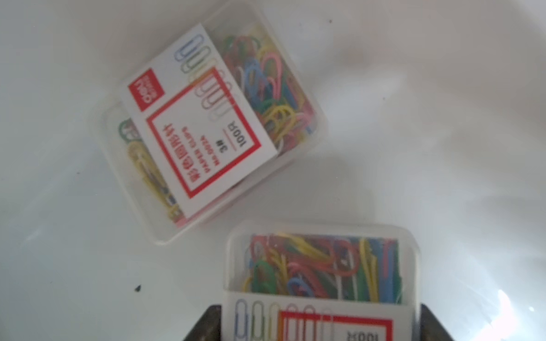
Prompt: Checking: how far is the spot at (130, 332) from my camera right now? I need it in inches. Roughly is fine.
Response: 5 inches

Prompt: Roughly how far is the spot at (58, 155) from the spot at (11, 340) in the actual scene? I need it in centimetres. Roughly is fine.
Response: 8 centimetres

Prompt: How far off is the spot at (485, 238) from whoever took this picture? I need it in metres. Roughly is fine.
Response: 0.10 metres

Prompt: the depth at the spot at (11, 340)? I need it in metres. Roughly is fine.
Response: 0.15 metres

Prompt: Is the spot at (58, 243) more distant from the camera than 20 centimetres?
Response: No

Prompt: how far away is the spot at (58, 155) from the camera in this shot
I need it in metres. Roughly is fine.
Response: 0.15 metres

